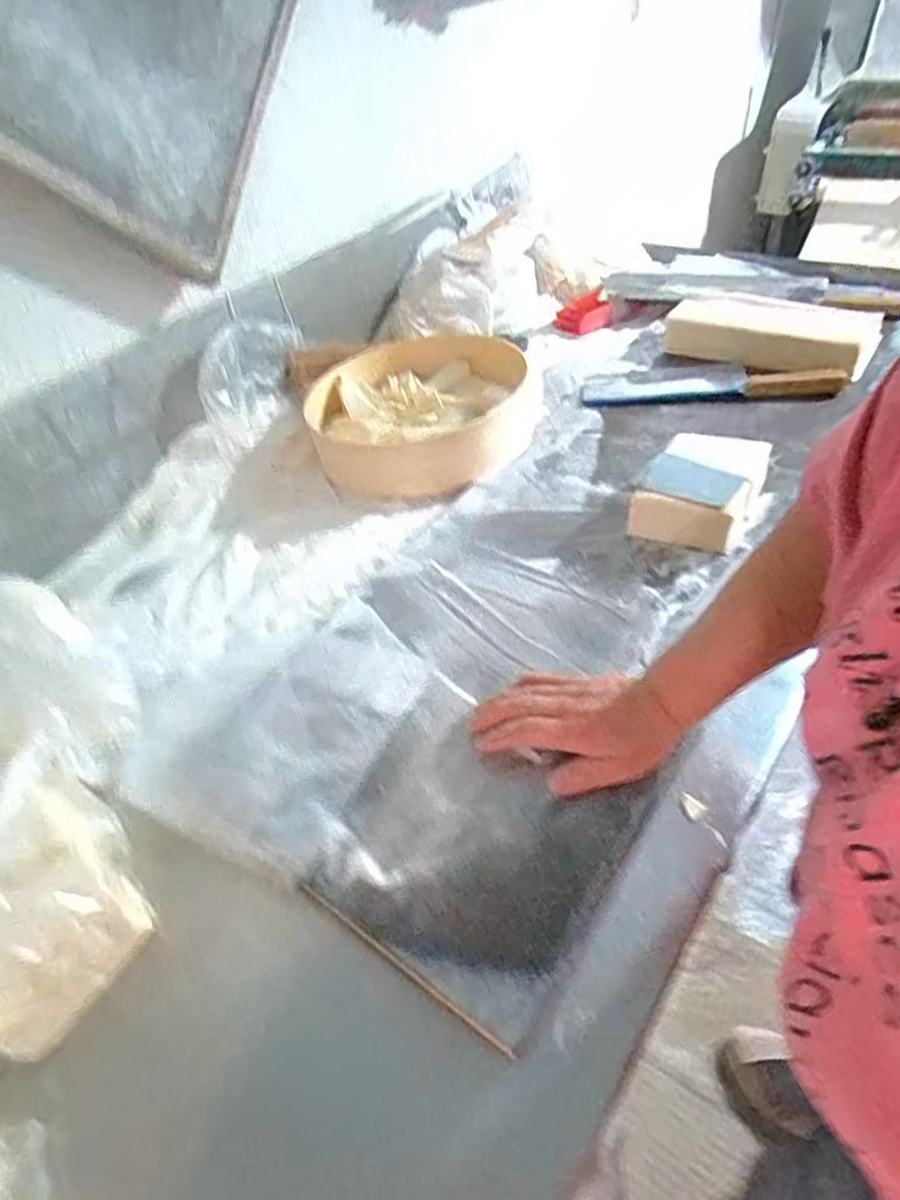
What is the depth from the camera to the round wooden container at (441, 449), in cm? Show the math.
Edges: (302, 412), (541, 412)
True span parallel to the image plane ≈ 32.8 cm
Span in pixels = 541 − 302 = 239 px
Focal length ≈ 670 px
Distance = focal length × true span / span in pixels = 670 × 32.8 / 239 = 91.9 cm
